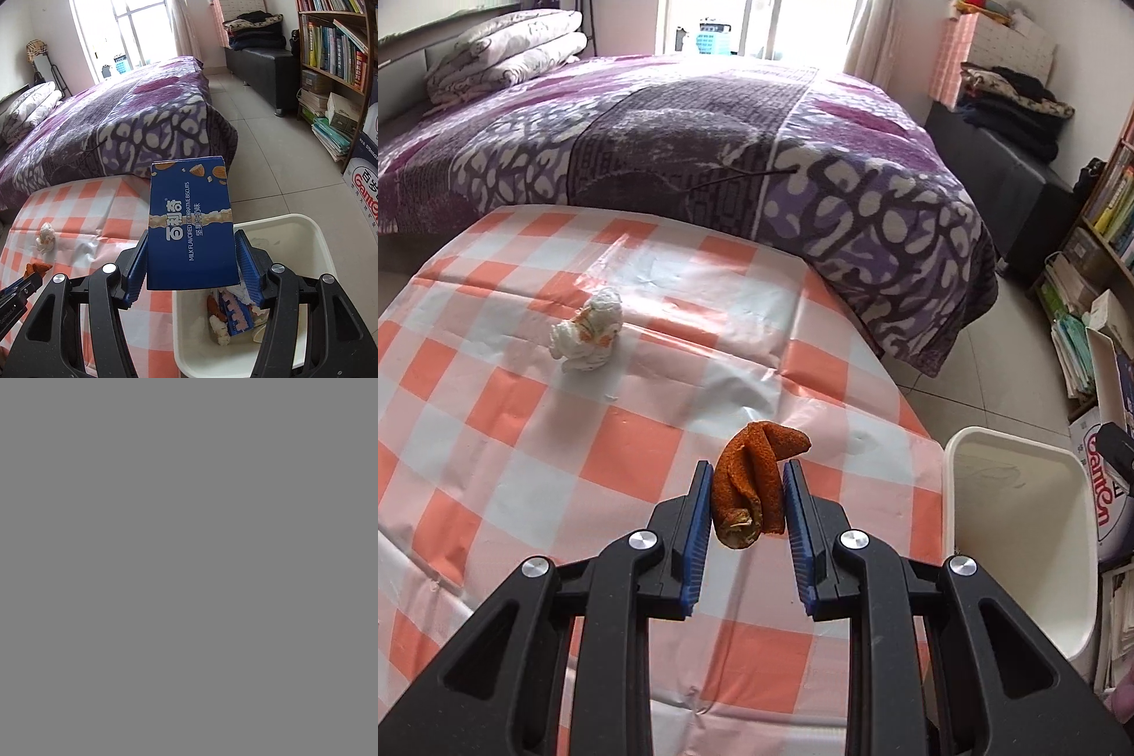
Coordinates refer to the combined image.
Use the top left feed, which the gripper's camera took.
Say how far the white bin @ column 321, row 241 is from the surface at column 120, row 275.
My estimate is 10.2 inches.
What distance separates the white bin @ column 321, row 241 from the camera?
I'd say 7.8 inches.
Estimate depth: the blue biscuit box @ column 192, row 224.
It's about 4.2 inches away.
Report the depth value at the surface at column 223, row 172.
Maybe 4.9 inches.
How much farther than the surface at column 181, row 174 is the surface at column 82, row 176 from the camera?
Around 12.7 inches deeper.
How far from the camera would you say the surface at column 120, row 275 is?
It's about 2.8 inches away.
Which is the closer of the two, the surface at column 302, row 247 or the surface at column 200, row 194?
The surface at column 200, row 194 is nearer the lens.
